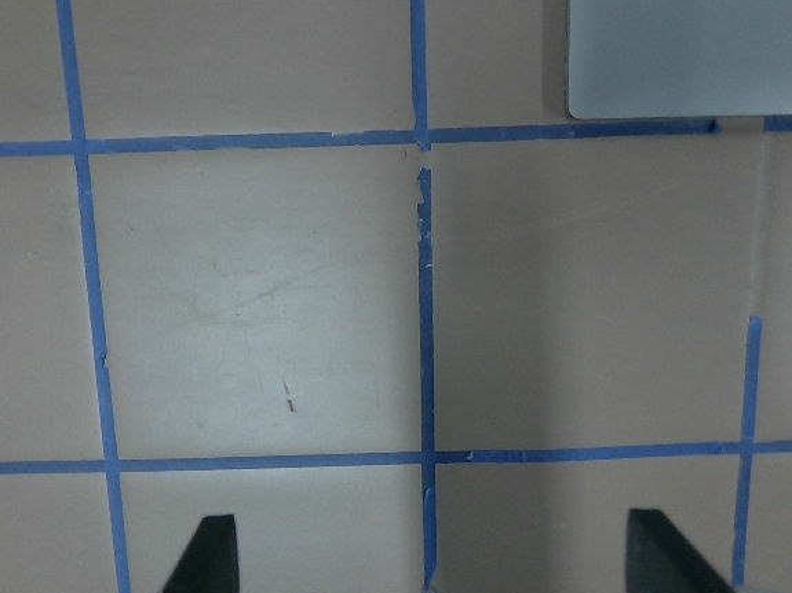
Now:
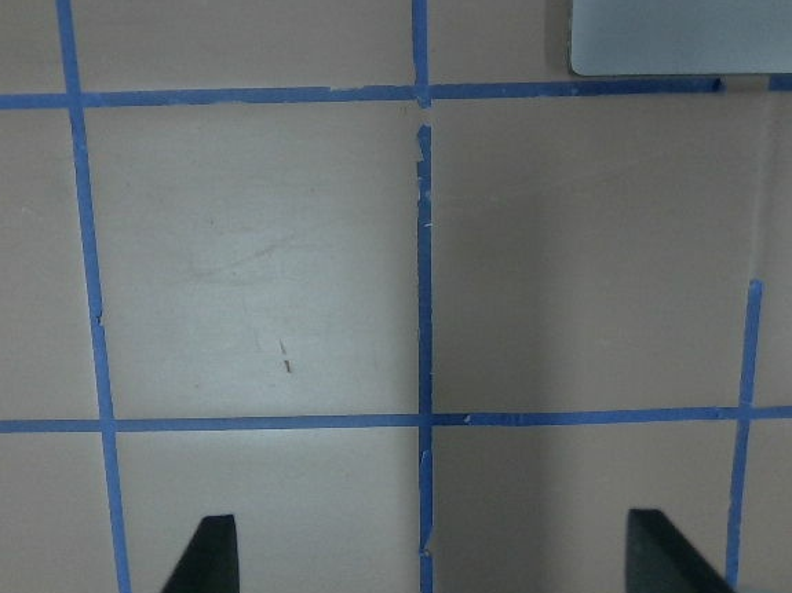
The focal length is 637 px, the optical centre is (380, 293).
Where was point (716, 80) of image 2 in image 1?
[712, 122]
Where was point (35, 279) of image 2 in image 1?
[40, 322]
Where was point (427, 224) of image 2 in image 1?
[428, 265]
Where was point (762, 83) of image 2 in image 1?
[758, 124]
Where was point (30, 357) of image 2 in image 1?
[36, 398]
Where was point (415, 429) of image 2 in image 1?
[418, 467]
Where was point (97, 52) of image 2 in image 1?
[101, 100]
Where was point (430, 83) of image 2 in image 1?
[429, 127]
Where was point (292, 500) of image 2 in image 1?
[296, 538]
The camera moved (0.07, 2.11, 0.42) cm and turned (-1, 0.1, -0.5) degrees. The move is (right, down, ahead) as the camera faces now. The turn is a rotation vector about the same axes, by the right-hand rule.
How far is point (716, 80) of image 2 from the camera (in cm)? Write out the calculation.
In image 1: (712, 122)
Lens distortion: small
Corrected for the turn = (712, 122) rotated by (1, -0.1, 0.5) degrees = (714, 113)
Disparity in y = 113 - 80 = 33 px
Pixels from centre = 113 - 293 = -180 px
Depth = (focal length × move down - pixels from centre × move ahead) / disparity = (637 × 2.11 - (-180) × 0.42) / 33 = (1344.07 - (-75.6)) / 33 = 1419.67 / 33 = 43.0 cm
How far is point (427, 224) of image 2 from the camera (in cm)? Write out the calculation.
In image 1: (428, 265)
Lens distortion: small
Corrected for the turn = (428, 265) rotated by (1, -0.1, 0.5) degrees = (427, 254)
Disparity in y = 254 - 224 = 30 px
Pixels from centre = 254 - 293 = -39 px
Depth = (focal length × move down - pixels from centre × move ahead) / disparity = (637 × 2.11 - (-39) × 0.42) / 30 = (1344.07 - (-16.38)) / 30 = 1360.45 / 30 = 45.3 cm
